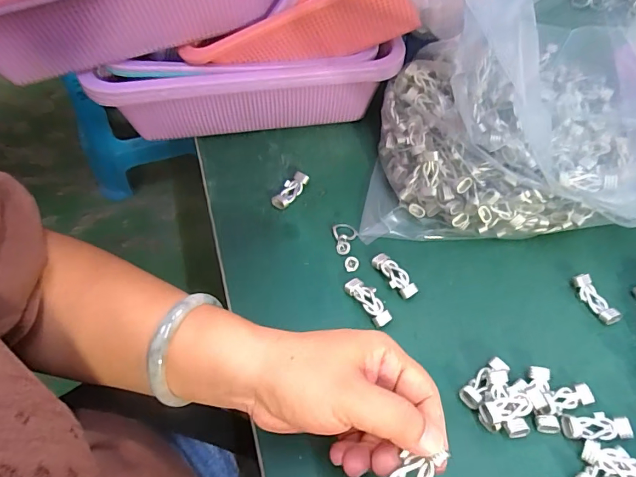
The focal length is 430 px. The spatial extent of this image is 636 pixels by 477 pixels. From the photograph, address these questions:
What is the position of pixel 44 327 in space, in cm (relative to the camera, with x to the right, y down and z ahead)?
(-16.7, 5.4, 26.6)

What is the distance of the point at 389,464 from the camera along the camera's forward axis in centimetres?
22.7

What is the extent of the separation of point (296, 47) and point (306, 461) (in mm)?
331

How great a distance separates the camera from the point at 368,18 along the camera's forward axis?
36.5 cm

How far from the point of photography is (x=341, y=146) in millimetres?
473

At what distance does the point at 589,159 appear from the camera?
1.192 ft

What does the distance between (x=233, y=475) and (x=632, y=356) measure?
36.4 cm

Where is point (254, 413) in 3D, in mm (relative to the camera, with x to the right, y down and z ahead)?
(-35, 96, 239)

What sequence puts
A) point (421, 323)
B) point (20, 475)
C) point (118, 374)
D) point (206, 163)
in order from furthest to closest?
point (206, 163) → point (421, 323) → point (118, 374) → point (20, 475)

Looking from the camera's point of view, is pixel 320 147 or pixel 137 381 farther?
pixel 320 147

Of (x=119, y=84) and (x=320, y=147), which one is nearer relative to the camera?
(x=119, y=84)

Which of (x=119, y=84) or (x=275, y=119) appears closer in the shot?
(x=119, y=84)

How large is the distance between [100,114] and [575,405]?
1231mm

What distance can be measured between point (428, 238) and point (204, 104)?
0.796ft

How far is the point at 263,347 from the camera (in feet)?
0.77

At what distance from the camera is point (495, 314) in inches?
13.95

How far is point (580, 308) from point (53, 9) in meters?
0.47

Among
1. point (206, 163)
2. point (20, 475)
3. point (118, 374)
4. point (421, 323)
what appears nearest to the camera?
point (20, 475)

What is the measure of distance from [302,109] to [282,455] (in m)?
0.32

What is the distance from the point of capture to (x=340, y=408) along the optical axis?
8.29 inches

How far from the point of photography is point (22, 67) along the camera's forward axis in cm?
34.5

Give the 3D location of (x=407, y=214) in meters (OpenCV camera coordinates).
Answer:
(0.084, -0.022, 0.405)

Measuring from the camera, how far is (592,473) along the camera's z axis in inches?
11.10
